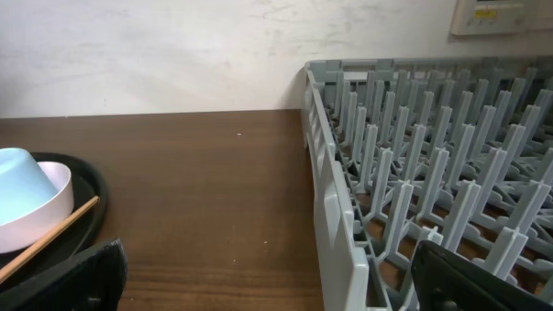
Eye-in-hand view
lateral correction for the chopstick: left
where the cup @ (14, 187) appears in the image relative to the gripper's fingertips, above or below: above
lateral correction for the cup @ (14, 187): left
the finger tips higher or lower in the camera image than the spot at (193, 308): higher
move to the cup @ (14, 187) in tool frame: 26.1 centimeters left, 9.6 centimeters down and 18.5 centimeters forward
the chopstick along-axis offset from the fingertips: 12.8 centimeters
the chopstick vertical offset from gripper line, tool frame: 15.5 centimeters down
